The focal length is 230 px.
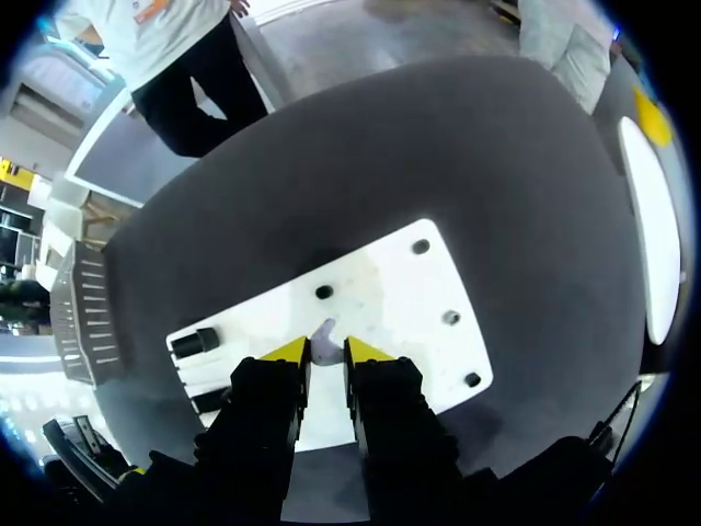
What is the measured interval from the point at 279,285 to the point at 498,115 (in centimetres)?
28.4

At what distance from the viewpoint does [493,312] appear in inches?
6.06

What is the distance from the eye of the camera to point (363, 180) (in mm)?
189

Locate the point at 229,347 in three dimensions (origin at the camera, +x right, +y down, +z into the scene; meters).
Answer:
(-0.098, 0.084, 0.184)

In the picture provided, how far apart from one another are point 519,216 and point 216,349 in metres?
0.30

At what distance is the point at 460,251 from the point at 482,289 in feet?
0.12

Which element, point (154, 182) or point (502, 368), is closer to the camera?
point (502, 368)

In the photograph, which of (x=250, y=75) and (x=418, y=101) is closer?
(x=418, y=101)

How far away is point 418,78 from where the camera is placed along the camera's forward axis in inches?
7.64

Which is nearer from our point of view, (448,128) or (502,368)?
(502,368)

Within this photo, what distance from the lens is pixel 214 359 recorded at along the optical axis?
0.19 meters

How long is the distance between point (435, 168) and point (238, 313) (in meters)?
0.21

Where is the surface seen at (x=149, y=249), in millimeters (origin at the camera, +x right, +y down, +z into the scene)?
(-241, -8, 228)

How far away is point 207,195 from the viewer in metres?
0.22

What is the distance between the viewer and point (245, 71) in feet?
1.71

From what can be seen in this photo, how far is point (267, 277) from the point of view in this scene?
7.56 inches

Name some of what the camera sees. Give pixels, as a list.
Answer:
- small greyish-white earbud [323, 338]

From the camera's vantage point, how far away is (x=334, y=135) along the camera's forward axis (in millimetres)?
200
